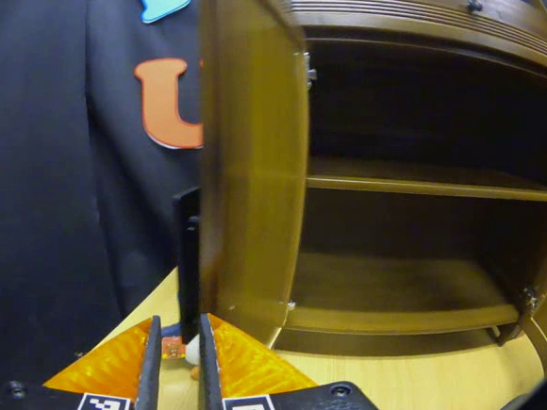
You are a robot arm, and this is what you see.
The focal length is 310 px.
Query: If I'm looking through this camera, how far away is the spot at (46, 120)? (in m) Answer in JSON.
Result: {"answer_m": 0.501}
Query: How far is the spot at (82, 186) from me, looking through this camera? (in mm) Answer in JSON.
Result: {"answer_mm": 631}
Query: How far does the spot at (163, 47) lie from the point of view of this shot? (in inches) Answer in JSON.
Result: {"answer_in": 26.1}
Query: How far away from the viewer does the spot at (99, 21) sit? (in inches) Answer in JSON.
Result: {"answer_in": 22.4}
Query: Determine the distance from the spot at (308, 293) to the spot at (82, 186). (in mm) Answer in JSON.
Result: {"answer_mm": 603}
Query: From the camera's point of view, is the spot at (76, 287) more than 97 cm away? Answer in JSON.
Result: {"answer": false}
